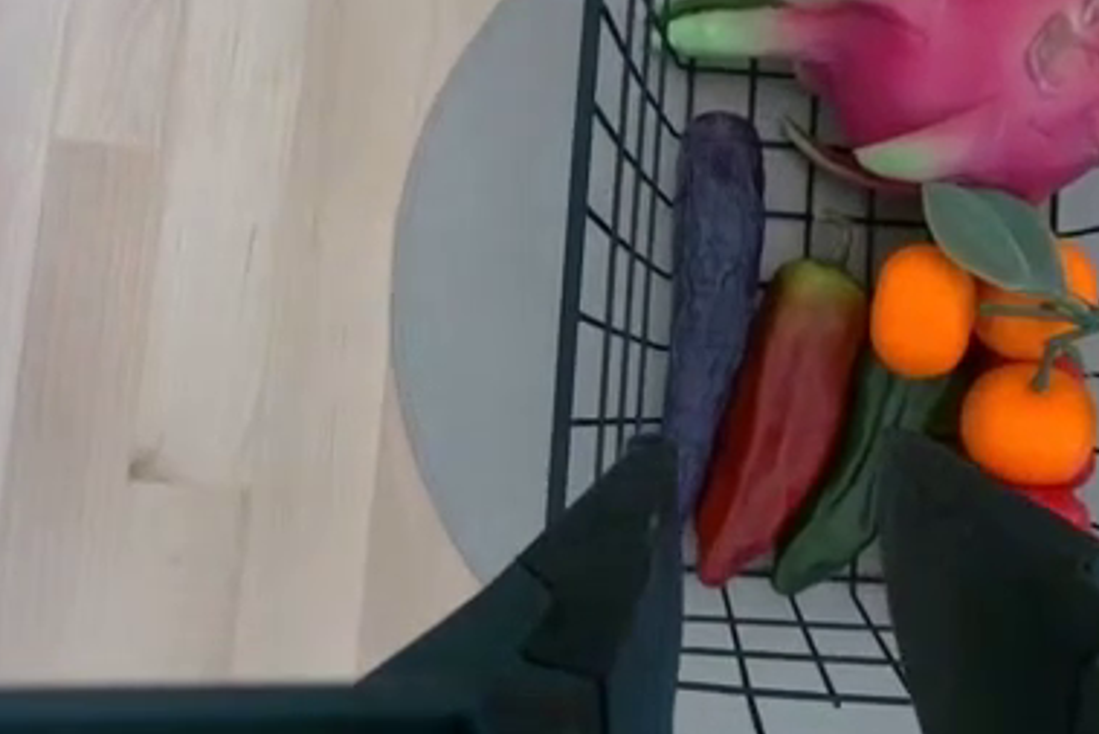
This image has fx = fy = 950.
In the wrist camera image, which vertical direction is the mottled green leaf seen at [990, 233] from the red pepper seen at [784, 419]? Reply with down or up.
up
Which is it in the photo: is the red pepper to the left or to the right of the mottled green leaf?
left
Would a 66mm gap between the fingers be too small for the mottled green leaf?
no
Does the red pepper come in narrower than 96mm?
yes
